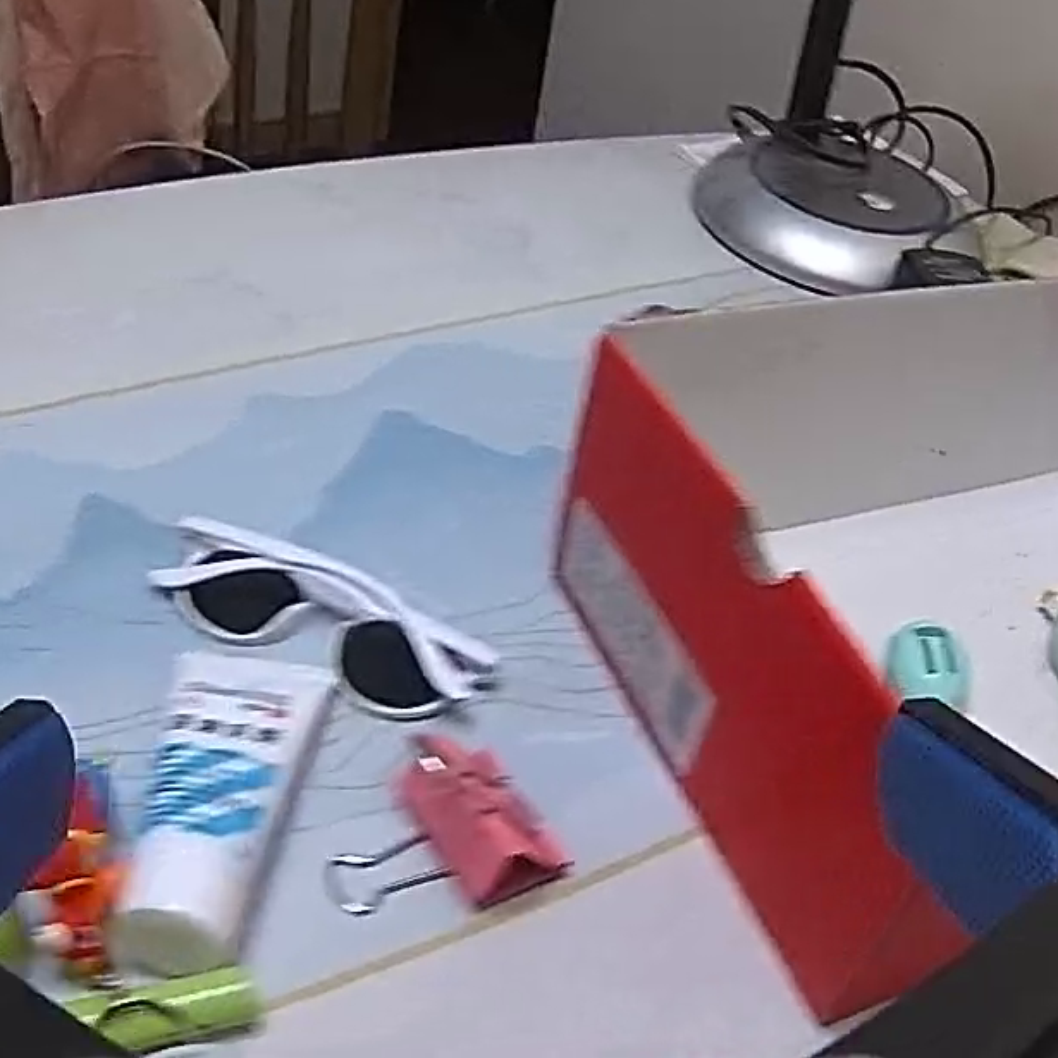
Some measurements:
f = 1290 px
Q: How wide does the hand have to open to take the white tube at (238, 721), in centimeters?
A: 3.9 cm.
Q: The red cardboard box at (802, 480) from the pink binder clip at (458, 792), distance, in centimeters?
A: 21.5 cm.
